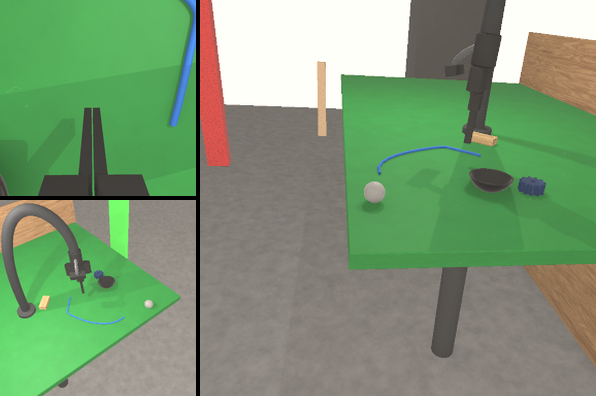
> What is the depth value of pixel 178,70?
around 7.9 in
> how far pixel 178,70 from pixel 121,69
around 2.0 in
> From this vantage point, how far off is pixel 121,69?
around 7.9 in
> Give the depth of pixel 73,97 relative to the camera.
around 8.1 in
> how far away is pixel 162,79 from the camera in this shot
around 8.0 in
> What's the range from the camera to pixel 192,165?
around 8.8 in
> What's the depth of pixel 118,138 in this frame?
around 8.5 in
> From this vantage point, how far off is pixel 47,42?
around 7.6 in
